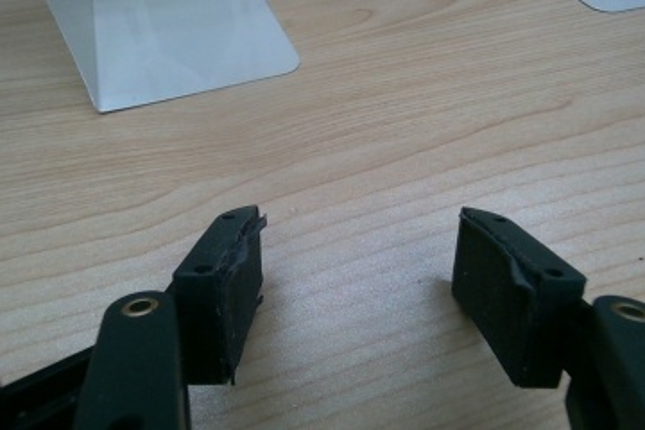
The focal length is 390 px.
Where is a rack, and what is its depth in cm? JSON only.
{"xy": [172, 45], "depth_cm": 17.7}
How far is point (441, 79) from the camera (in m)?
0.164
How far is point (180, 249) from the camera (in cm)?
11.5
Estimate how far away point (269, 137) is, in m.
0.143
